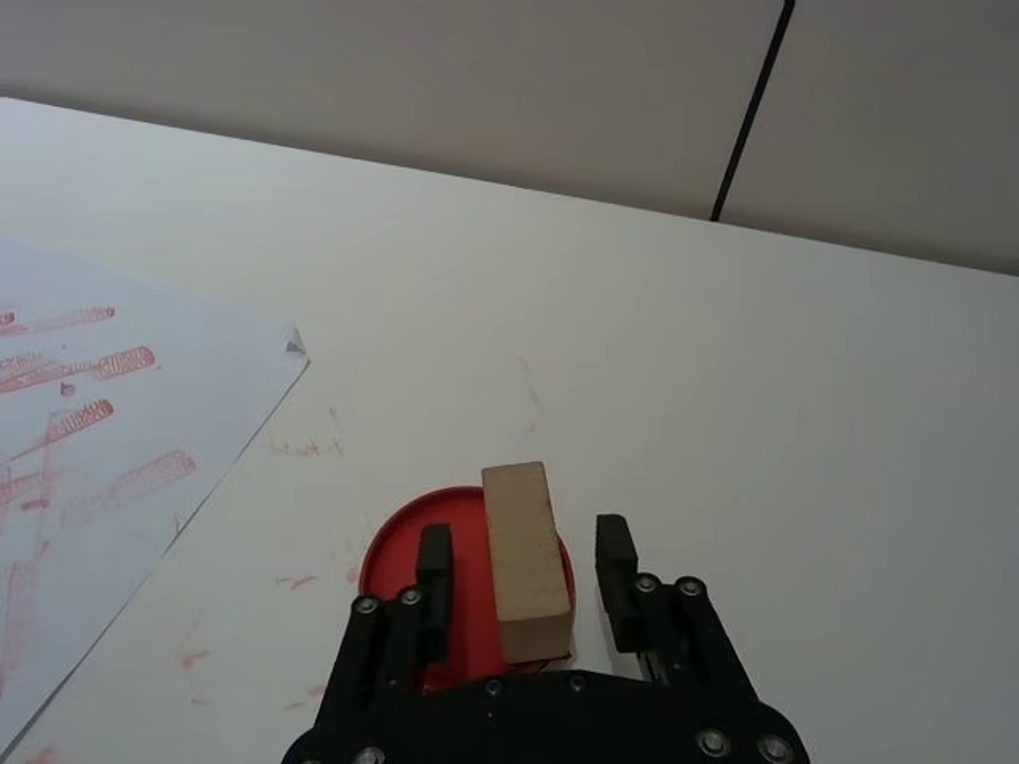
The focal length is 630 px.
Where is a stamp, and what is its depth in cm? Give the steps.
Position in the image: (526, 548)
Endpoints: (515, 465), (541, 659)
Size in pixels = sqrt((541 - 515)**2 + (659 - 465)**2) = 196 px
True size ~ 5.0 cm
Distance from the camera = focal length * true size / size in pixels = 630 * 5.0 / 196 = 16.1 cm
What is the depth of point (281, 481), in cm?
21.7
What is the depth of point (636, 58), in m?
0.279
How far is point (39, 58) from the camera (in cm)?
37.8
